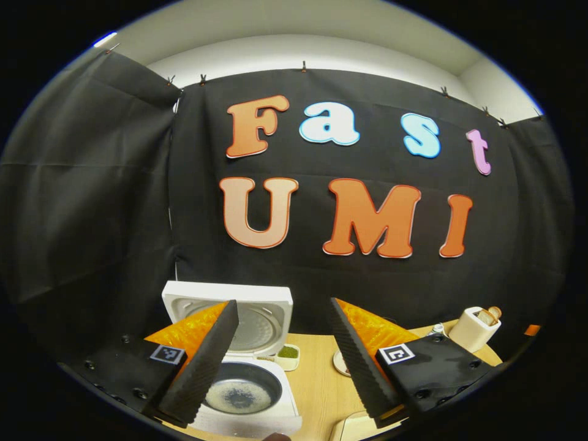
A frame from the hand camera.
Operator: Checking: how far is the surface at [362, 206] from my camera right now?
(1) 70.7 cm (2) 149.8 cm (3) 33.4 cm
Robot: 1
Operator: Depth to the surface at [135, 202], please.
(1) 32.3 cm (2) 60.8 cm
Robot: 2
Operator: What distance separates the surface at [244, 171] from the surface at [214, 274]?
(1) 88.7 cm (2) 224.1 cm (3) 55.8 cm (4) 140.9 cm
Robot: 3
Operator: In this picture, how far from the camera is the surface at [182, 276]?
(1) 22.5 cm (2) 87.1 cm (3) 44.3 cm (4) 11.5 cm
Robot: 2
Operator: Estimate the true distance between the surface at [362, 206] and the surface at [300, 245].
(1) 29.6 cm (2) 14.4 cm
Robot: 1
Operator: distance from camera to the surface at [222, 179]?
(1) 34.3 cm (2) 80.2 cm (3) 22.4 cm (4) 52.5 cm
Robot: 2
